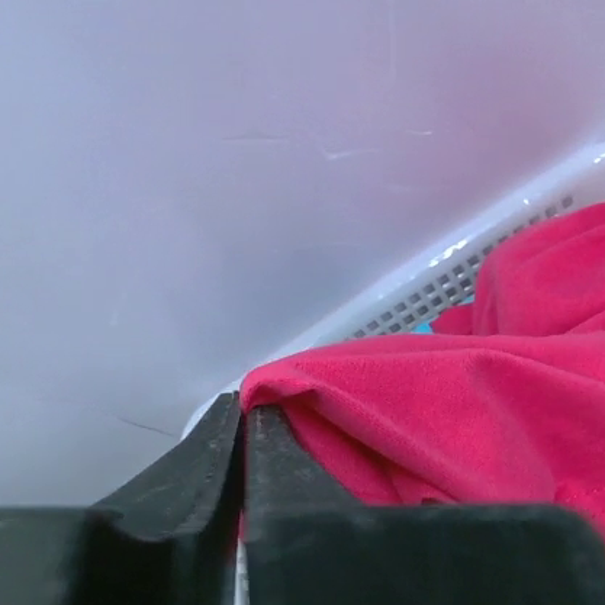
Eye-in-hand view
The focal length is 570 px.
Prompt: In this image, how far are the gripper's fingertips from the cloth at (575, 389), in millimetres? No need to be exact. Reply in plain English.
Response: The cloth at (575, 389) is 88 mm away.

